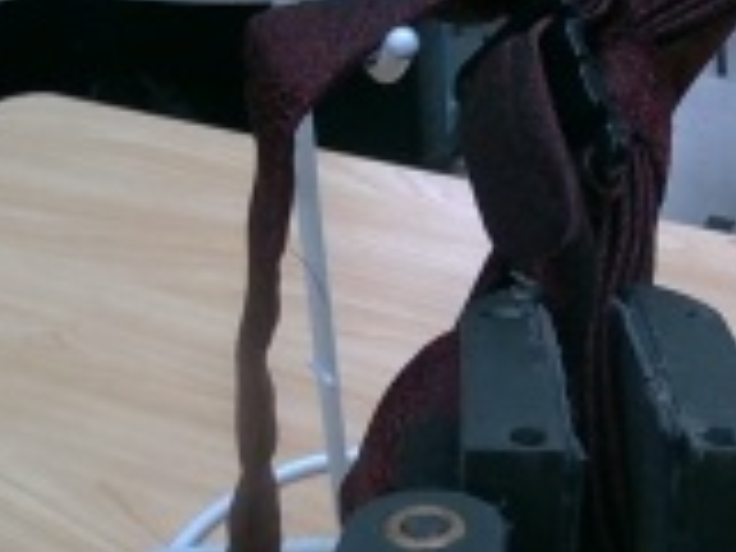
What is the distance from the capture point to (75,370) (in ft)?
1.345

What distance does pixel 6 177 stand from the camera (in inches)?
21.90

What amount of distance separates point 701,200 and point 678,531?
1.799m

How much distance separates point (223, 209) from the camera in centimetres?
50.7

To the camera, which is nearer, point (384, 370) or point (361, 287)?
point (384, 370)

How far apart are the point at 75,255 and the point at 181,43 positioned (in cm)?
109.4

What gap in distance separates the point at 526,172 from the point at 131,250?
1.305 feet

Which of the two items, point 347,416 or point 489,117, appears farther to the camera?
point 347,416

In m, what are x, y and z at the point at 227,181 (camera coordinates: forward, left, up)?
(0.531, 0.070, 0.048)

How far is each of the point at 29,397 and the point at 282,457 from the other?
0.355 ft

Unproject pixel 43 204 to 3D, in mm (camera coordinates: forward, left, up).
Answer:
(528, 159, 35)

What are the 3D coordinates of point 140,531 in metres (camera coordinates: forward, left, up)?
(0.335, 0.073, -0.084)

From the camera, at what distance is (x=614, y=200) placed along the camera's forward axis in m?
0.107

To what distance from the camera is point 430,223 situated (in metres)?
0.480

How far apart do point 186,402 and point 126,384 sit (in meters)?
0.028

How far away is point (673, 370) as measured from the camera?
0.084m

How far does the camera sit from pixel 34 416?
0.389 meters

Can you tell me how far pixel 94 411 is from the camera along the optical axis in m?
0.388

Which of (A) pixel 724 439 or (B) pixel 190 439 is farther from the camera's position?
(B) pixel 190 439

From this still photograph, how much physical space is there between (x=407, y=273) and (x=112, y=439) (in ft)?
0.473

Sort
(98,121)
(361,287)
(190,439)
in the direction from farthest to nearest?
1. (98,121)
2. (361,287)
3. (190,439)

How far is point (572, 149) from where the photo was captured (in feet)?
0.351

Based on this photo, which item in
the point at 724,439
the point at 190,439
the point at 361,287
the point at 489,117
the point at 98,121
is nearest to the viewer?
the point at 724,439
